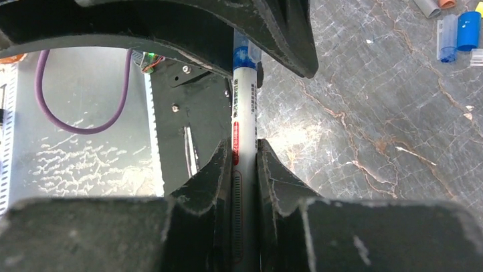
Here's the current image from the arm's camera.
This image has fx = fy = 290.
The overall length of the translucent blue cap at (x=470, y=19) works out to 0.03 meters.
